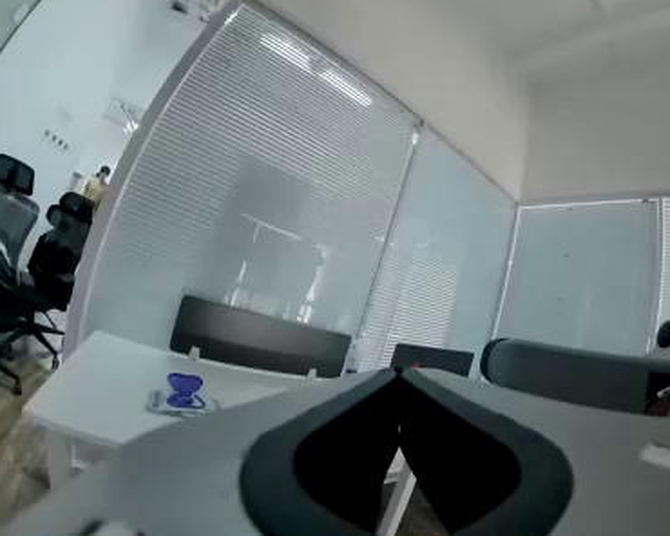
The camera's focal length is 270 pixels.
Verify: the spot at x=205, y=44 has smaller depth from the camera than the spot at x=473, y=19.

Yes

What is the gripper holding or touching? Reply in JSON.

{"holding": null, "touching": null}

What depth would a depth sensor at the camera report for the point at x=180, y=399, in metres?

0.69 meters

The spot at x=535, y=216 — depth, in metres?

1.71 meters

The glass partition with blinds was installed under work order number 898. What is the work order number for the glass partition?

Work order 898

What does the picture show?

A tilted view of an office with white tables, black office chairs and glass partitions with blinds, with a dark gripper in the foreground and a small blue-purple object on one table.

